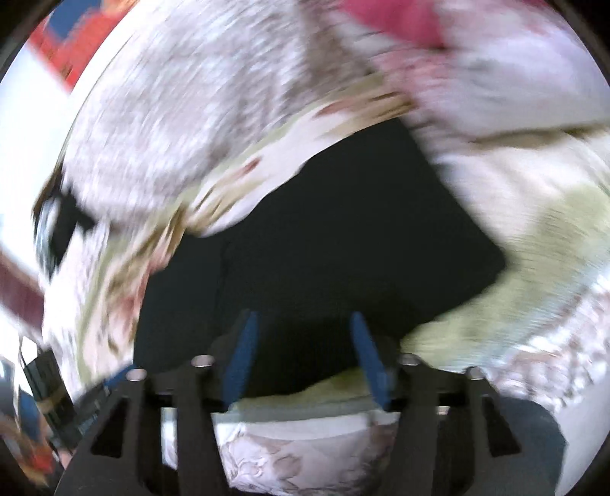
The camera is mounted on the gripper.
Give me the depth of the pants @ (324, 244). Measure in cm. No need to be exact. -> Roughly 17 cm
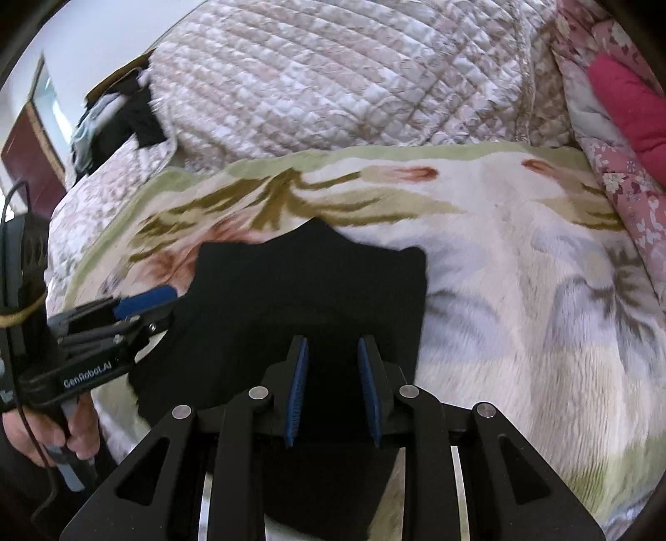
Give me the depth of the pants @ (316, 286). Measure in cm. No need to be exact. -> Roughly 17 cm
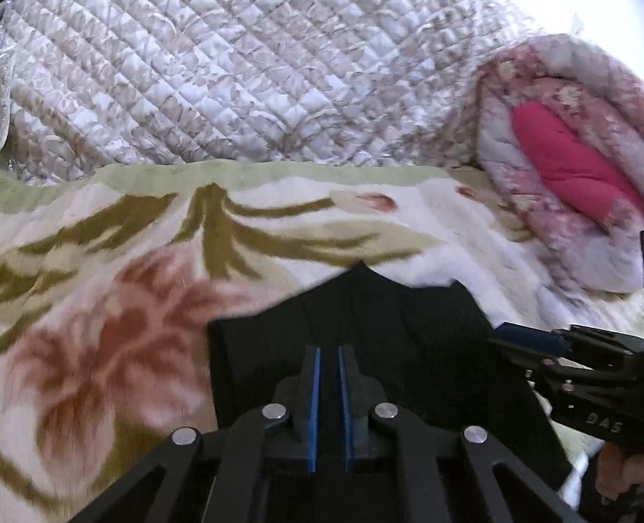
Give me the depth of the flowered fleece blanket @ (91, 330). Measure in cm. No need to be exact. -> Roughly 17 cm
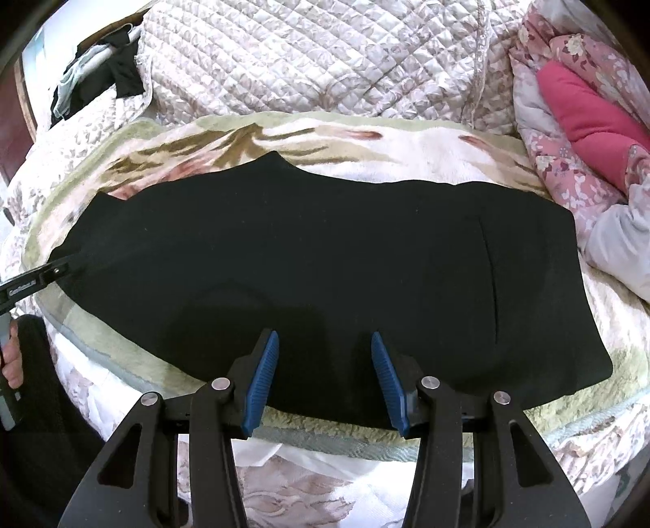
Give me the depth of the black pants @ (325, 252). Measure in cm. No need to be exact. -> Roughly 16 cm
